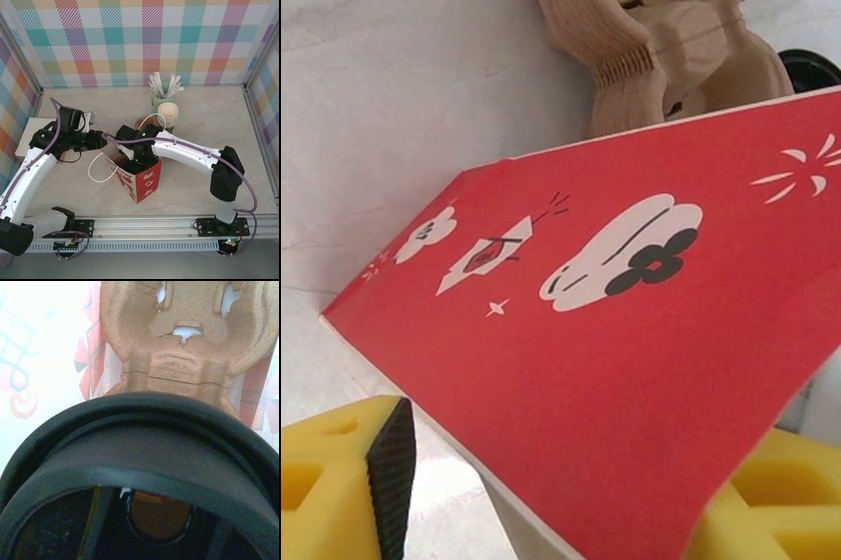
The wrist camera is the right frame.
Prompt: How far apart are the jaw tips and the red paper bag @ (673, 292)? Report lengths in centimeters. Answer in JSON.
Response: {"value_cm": 3.2}

